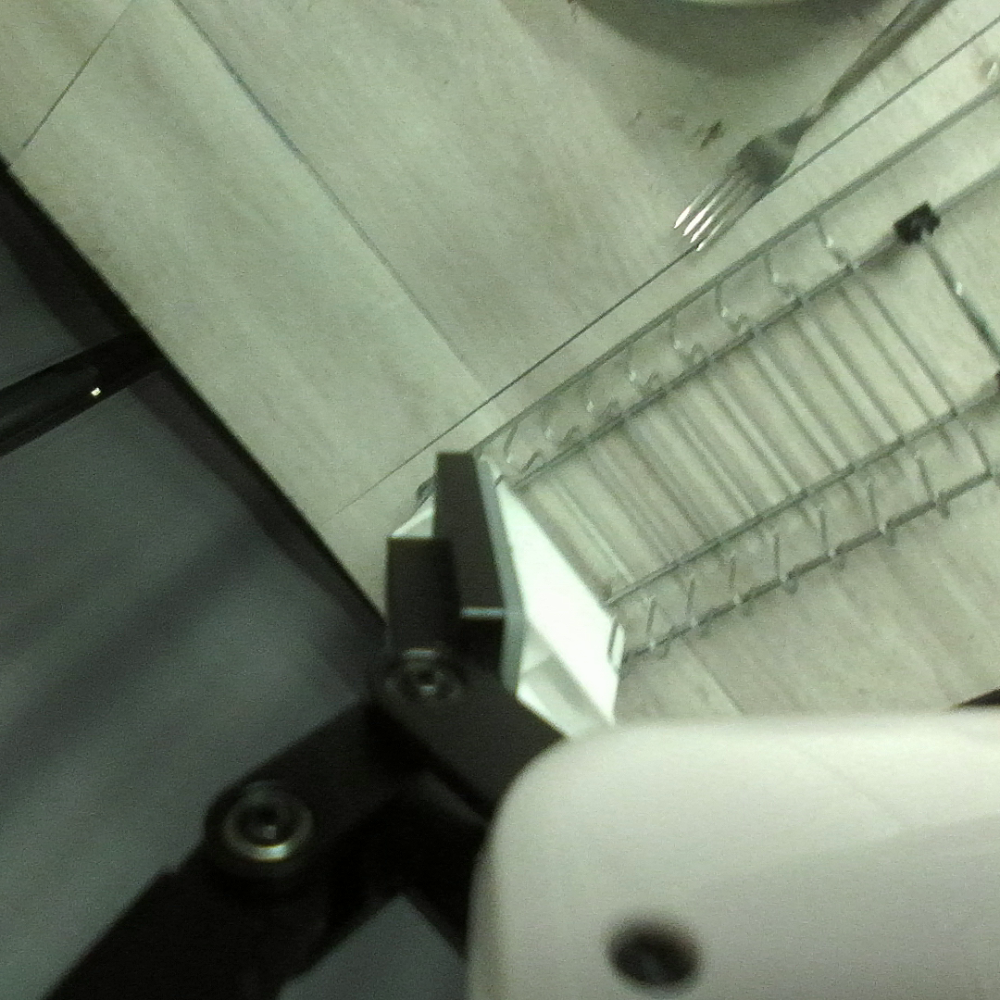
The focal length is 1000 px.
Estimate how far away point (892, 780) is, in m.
0.07
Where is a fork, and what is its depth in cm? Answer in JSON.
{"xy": [759, 165], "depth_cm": 49.2}
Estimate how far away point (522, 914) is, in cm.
6.9
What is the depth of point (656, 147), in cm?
50.5
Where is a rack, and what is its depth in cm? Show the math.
Location: (840, 390)
Endpoints: (793, 222), (979, 486)
Span in the image = sqrt((979 - 793)^2 + (486 - 222)^2) = 323 px
True span: about 16.6 cm
Depth = focal length * true span / span in the image = 1000 * 16.6 / 323 = 51.4 cm
